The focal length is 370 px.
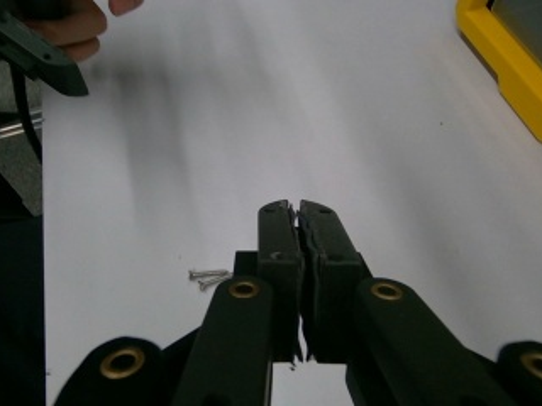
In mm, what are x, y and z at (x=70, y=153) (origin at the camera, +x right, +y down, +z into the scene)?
(-158, -39, 283)

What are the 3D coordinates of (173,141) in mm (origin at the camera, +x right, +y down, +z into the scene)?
(-75, -48, 280)

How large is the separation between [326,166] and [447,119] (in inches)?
3.83

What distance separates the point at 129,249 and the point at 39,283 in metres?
0.123

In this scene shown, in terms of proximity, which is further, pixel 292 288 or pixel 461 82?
pixel 461 82

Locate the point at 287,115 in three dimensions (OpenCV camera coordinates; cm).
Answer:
(1.2, -6.7, 28.4)

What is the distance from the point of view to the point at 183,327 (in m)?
0.218

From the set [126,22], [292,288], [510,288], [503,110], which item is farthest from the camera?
[126,22]

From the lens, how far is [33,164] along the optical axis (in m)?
1.099

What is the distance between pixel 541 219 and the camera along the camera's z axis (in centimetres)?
23.3

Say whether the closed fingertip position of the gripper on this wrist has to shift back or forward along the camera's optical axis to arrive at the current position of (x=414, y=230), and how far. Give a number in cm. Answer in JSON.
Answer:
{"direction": "forward", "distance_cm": 12.3}

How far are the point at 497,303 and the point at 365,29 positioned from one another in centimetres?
23.8

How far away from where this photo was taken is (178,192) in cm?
26.0

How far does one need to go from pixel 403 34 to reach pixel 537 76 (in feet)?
0.352

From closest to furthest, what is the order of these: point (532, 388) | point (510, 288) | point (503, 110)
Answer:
point (532, 388)
point (510, 288)
point (503, 110)

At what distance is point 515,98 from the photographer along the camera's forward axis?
263 millimetres

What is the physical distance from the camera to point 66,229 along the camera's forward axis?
25.4 cm

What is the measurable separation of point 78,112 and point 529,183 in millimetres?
340

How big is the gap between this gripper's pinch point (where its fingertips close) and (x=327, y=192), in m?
0.144

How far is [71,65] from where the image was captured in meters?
0.155

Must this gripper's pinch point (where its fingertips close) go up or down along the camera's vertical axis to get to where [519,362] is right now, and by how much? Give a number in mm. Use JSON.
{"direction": "down", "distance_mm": 17}

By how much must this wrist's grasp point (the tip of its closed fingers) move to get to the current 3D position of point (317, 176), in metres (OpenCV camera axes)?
(0.028, -0.025, 0.145)

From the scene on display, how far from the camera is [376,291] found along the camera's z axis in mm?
69

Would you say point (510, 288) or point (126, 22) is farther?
point (126, 22)

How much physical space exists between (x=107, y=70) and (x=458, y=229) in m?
0.307

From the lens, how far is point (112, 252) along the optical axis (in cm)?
24.3

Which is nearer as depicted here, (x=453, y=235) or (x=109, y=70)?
(x=453, y=235)
